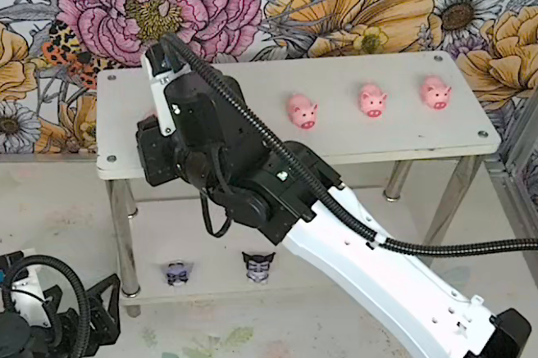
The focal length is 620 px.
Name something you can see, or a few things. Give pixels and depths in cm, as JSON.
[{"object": "black white kuromi toy", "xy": [256, 268], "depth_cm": 93.8}]
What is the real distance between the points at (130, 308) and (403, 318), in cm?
55.5
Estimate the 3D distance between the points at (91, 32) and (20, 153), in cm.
32.9
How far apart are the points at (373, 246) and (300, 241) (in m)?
0.061
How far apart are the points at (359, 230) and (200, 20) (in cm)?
63.7
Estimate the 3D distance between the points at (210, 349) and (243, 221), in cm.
46.6
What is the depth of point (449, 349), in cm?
49.9
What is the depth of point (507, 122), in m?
1.233
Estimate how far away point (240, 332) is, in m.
0.989
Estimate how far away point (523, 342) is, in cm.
51.3
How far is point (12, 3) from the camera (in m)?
1.009
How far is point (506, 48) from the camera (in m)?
1.097
